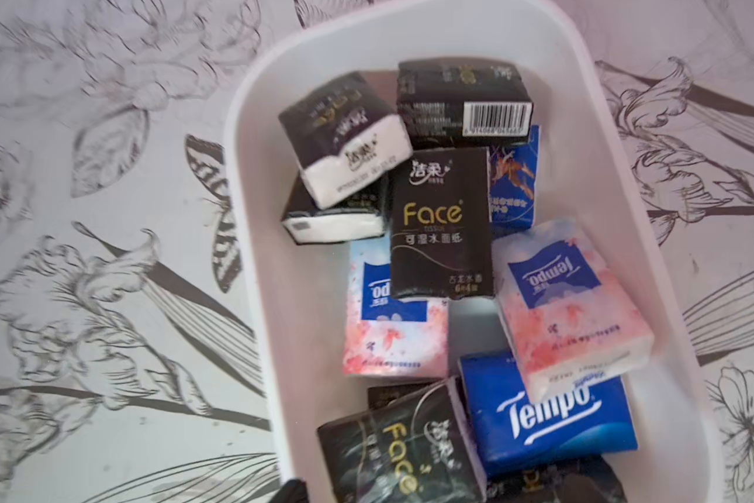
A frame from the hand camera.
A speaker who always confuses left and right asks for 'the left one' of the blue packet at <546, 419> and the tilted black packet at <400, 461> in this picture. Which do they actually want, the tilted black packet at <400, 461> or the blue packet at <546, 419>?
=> the blue packet
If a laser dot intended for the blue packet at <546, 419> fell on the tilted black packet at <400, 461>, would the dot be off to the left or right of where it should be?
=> left
